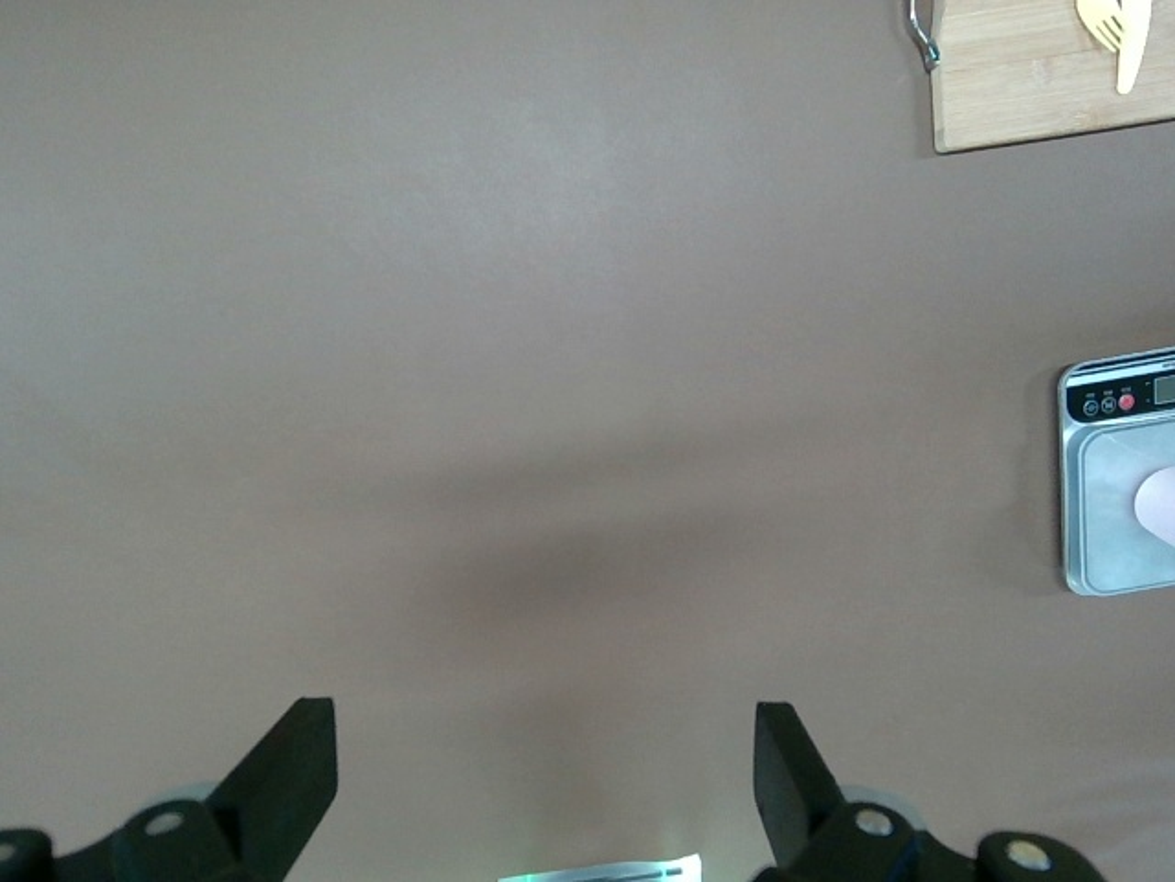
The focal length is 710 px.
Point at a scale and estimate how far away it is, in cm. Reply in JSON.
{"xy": [1111, 497], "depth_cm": 57.3}
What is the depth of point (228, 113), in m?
0.524
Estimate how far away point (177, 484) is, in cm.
58.0
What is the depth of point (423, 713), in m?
0.629
